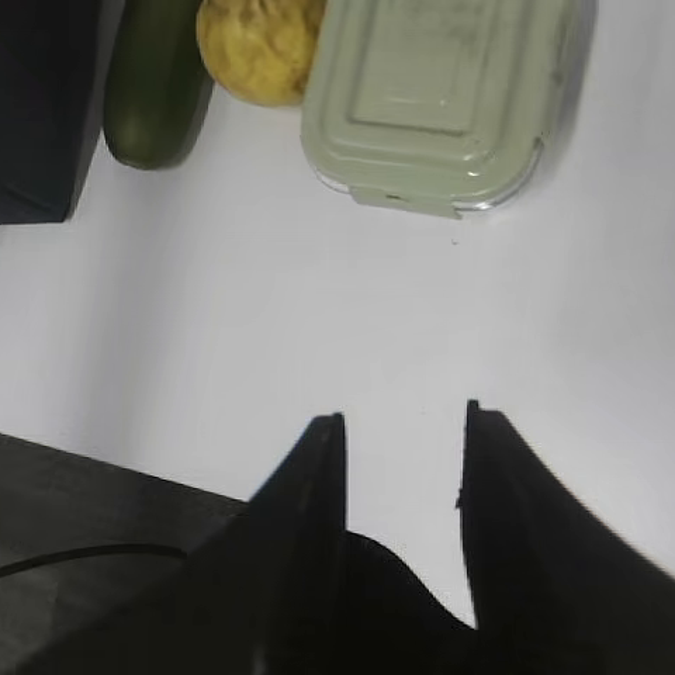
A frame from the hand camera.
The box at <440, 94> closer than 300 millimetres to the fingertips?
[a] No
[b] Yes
b
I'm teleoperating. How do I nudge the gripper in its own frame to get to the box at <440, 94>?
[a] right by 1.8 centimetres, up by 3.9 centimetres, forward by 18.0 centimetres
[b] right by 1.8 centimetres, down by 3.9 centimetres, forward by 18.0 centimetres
a
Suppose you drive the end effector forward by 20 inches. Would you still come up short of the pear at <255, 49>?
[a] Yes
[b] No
b
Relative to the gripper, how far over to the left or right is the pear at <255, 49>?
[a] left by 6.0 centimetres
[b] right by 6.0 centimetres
a
